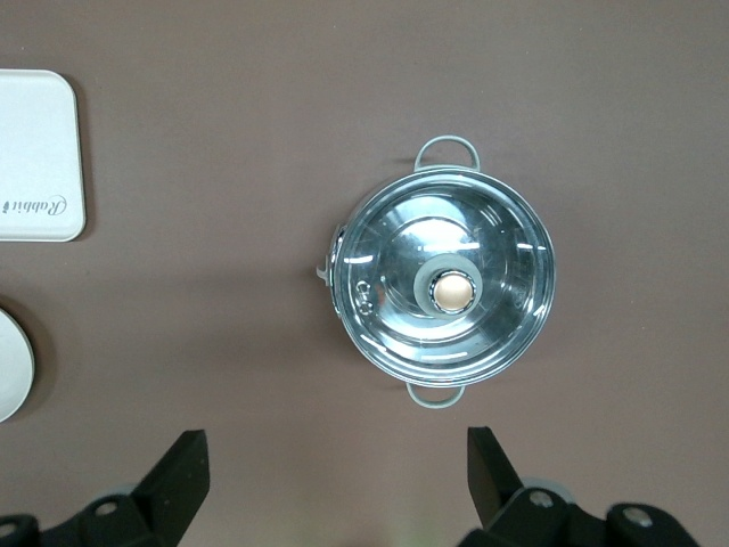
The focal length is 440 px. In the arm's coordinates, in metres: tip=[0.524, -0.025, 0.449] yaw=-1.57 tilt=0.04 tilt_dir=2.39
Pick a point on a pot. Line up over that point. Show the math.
Pot: at (444, 291)
Spot straight below the gripper: (363, 278)
Gap right in the picture ≈ 0.085 m
Gap up in the picture ≈ 0.000 m
Picture right, in the arm's axes = (cos(yaw), sin(yaw)) = (cos(-1.57), sin(-1.57)) = (0.001, -1.000)
Picture up, in the arm's axes = (-sin(yaw), cos(yaw)) = (1.000, 0.001)
Move = gap right * picture right + gap up * picture up = 0.085 * (0.001, -1.000) + 0.000 * (1.000, 0.001) = (0.000, -0.085) m
Target = tip + move = (0.524, -0.025) + (0.000, -0.085) = (0.524, -0.110) m
Distance to move = sqrt(0.000^2 + (-0.085)^2) = 0.085 m
Lined up before the move (within 0.02 m)? 0.085 >= 0.02, so no
